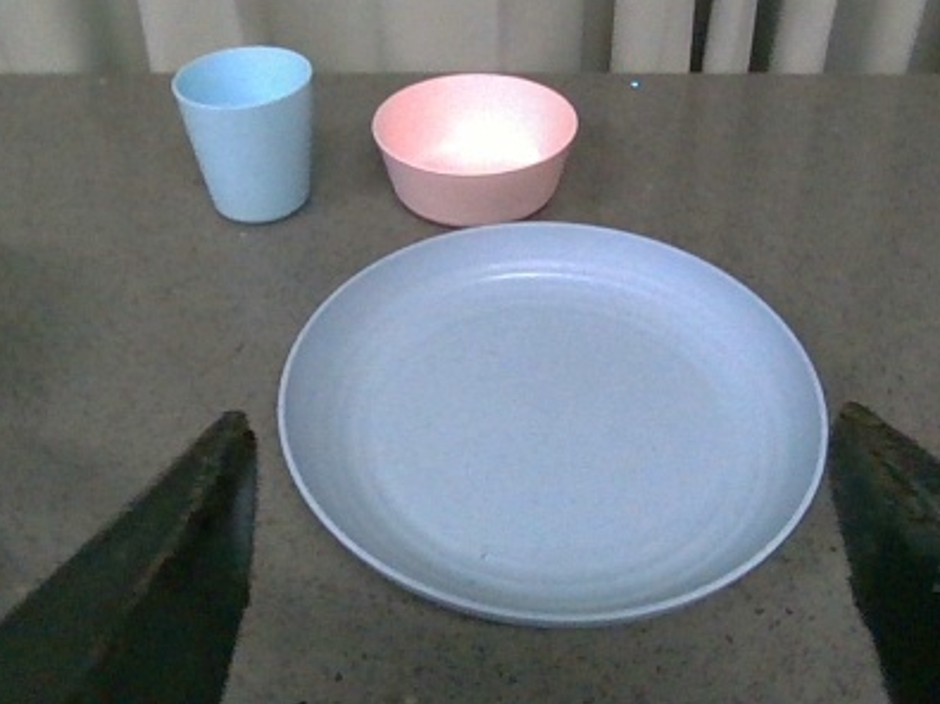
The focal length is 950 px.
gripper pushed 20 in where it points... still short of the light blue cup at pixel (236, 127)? No.
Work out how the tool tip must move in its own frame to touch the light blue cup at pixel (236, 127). Left 129 mm; down 140 mm; forward 386 mm.
